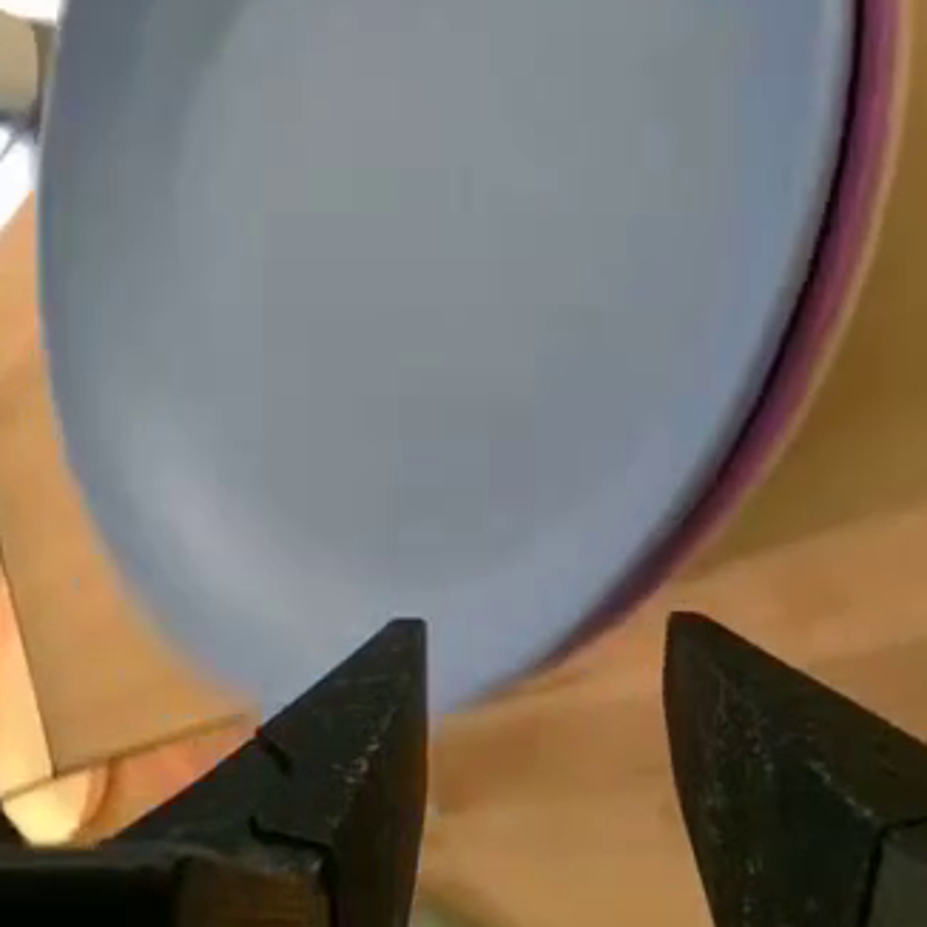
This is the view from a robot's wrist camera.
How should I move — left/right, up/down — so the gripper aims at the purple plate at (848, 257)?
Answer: It needs 3.7 cm to the right and 4.4 cm up.
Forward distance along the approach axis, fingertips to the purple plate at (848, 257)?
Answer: 1.9 cm along the approach axis.
